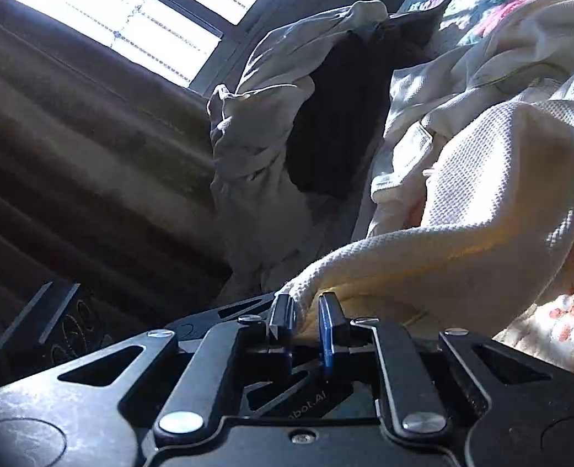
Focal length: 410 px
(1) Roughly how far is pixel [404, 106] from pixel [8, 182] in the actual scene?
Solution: approximately 41.1 inches
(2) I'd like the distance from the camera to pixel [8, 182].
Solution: approximately 37.6 inches
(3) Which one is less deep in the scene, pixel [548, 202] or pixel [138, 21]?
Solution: pixel [548, 202]
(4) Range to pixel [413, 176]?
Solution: approximately 15.7 inches
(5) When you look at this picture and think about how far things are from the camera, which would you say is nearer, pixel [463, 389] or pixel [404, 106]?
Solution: pixel [463, 389]
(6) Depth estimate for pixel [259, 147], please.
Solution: approximately 24.7 inches
